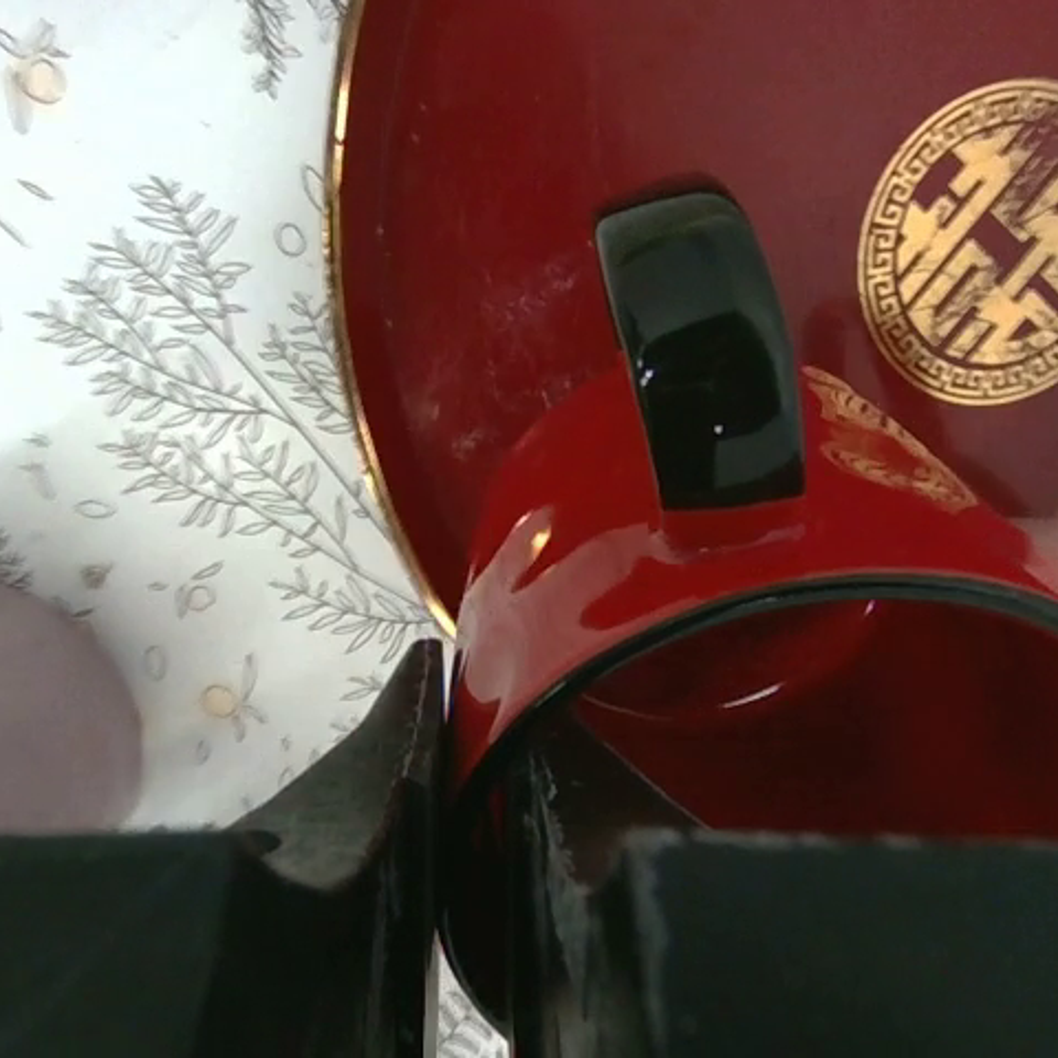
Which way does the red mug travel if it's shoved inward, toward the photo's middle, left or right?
left
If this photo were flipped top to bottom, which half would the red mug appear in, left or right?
right
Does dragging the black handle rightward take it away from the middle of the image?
yes
